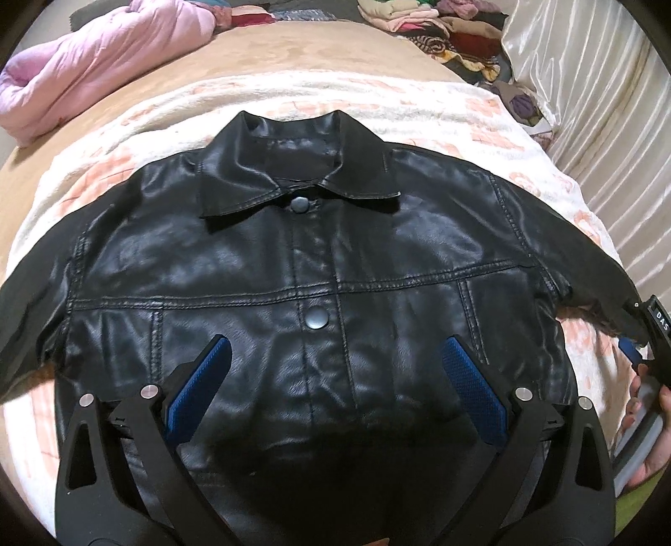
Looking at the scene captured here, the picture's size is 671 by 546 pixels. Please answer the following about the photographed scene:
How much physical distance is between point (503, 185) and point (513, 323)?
0.167 m

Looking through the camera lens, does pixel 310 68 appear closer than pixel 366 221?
No

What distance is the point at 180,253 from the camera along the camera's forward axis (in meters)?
0.179

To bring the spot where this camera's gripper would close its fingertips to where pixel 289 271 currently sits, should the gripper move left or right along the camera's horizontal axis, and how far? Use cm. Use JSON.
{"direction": "left", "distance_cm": 3.3}

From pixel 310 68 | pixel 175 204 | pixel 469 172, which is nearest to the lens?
pixel 175 204

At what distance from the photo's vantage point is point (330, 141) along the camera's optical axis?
0.817ft

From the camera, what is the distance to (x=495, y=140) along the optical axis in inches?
14.45

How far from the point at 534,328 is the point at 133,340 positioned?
0.322 metres

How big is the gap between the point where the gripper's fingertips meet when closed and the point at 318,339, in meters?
0.036

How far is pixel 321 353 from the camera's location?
15.9cm

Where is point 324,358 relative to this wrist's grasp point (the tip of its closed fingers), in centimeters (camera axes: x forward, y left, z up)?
(2.7, 0.7, -2.3)

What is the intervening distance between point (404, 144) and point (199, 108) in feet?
0.983

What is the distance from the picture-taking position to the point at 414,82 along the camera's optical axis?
47.0cm

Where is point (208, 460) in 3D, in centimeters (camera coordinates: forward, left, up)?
(11.1, 7.8, -11.8)

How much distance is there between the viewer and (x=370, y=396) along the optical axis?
0.150 m

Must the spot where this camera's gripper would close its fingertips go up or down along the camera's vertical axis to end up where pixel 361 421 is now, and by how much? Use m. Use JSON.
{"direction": "down", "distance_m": 0.061}

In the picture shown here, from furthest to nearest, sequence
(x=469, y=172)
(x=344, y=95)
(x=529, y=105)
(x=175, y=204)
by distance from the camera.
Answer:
(x=529, y=105)
(x=344, y=95)
(x=469, y=172)
(x=175, y=204)

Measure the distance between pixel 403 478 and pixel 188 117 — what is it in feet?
1.546

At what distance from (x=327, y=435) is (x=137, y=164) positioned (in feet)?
1.133

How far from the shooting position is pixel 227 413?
132 millimetres

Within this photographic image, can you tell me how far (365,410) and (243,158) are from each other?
9.14 inches

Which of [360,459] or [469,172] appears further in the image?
[469,172]

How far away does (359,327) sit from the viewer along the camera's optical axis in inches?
6.81

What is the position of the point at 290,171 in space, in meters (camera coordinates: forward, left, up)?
(0.225, 0.041, 0.089)

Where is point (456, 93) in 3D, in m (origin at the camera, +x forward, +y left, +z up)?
(0.476, -0.298, 0.428)

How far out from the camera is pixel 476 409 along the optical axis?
0.072 m

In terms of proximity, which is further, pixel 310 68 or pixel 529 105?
pixel 529 105
